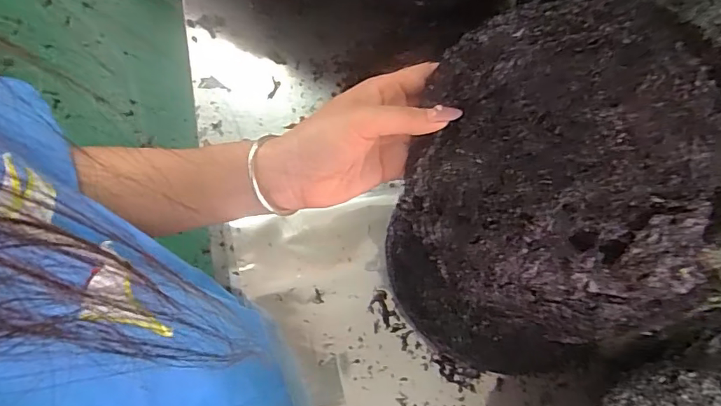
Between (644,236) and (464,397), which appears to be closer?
(644,236)

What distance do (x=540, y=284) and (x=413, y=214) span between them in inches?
3.90

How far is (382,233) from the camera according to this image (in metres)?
0.505

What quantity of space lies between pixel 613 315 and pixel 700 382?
108 millimetres

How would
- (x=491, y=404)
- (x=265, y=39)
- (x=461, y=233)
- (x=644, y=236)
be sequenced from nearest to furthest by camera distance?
1. (x=644, y=236)
2. (x=461, y=233)
3. (x=491, y=404)
4. (x=265, y=39)

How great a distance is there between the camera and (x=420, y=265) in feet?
1.470

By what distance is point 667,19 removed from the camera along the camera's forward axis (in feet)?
0.982

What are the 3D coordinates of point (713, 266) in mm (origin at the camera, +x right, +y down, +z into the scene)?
(213, 39, 307)

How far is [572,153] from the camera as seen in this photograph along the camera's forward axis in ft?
1.032

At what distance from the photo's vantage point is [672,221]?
305mm

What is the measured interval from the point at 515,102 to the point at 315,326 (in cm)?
27.9

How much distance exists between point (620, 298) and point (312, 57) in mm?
404

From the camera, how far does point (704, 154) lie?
28.7 cm

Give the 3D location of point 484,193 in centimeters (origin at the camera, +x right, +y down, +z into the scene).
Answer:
(8.5, -0.6, 34.4)

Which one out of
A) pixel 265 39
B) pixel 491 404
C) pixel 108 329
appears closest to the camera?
pixel 108 329

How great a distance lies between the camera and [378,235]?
19.88 inches

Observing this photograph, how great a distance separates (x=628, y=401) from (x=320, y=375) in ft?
0.835

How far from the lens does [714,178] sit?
0.944ft

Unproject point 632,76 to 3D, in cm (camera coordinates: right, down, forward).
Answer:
(15.5, -7.2, 29.2)

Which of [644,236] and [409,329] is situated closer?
[644,236]

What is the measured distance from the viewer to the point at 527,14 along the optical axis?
32.0cm

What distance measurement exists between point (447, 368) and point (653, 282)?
21.5cm

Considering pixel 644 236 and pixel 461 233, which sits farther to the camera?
pixel 461 233
